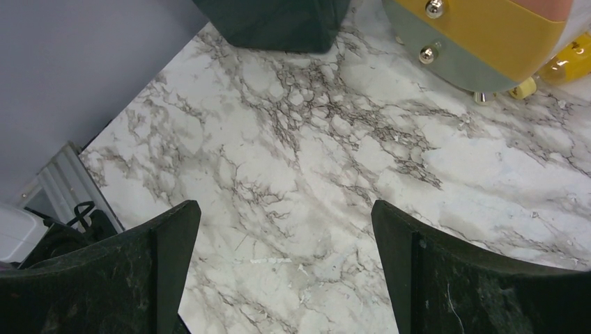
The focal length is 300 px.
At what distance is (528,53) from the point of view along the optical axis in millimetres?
276

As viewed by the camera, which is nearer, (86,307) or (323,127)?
(86,307)

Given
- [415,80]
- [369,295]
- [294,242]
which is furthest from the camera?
[415,80]

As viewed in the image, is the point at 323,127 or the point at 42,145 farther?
the point at 42,145

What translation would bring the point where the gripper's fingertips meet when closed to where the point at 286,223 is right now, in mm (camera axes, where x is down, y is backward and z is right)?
(59, -284, -9)

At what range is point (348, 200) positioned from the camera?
418mm

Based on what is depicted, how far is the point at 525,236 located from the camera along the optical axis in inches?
13.56

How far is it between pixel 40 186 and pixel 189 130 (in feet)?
1.134

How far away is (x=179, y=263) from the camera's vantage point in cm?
12.2

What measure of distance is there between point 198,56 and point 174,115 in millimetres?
133

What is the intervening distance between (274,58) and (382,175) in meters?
0.288

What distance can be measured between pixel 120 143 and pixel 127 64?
0.163 m

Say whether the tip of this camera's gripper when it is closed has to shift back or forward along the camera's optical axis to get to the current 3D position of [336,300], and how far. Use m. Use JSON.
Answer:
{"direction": "forward", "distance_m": 0.231}

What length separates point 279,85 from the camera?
517 millimetres

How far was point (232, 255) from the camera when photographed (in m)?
0.440

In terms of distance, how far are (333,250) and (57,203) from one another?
21.27 inches

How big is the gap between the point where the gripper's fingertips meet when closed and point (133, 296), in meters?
0.076

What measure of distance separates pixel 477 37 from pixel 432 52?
78mm

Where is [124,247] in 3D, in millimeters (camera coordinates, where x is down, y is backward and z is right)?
(23, -87, -50)

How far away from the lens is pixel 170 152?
0.537 metres

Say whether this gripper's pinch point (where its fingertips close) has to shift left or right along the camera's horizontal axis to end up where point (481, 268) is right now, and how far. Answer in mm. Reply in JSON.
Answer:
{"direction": "right", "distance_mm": 47}

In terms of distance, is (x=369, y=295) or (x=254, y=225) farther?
(x=254, y=225)

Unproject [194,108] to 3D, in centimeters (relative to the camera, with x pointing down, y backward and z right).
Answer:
(-11.2, -55.5, -19.1)

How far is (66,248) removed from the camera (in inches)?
15.94

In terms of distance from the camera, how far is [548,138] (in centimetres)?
37.1

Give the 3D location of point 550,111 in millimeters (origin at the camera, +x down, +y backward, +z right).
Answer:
(-73, -380, 323)

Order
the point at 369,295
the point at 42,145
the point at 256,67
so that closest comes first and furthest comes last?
the point at 369,295
the point at 256,67
the point at 42,145
